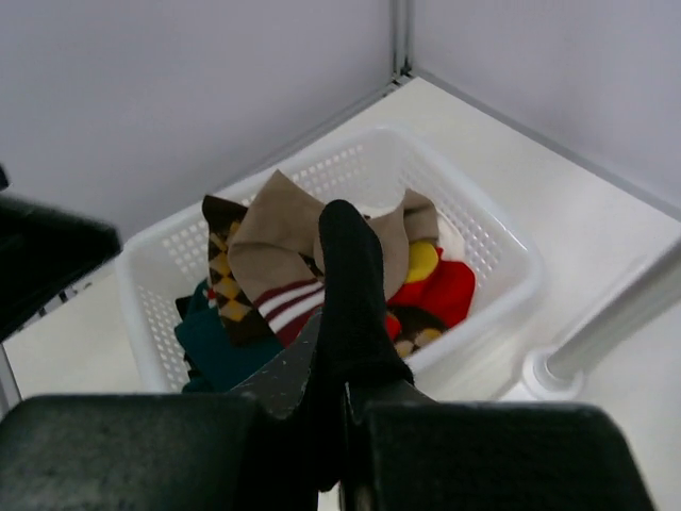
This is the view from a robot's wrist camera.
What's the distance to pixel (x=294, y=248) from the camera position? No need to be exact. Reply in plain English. Close to 46 centimeters.
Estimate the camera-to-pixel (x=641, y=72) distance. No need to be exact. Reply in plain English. Maybe 46 centimeters.
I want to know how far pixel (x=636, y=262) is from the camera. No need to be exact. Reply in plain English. 47 centimeters or so.
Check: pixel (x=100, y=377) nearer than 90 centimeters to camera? Yes.
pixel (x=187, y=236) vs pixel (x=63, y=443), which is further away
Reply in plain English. The farther one is pixel (x=187, y=236).
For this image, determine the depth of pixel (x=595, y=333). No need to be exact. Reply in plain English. Maybe 29 centimeters.
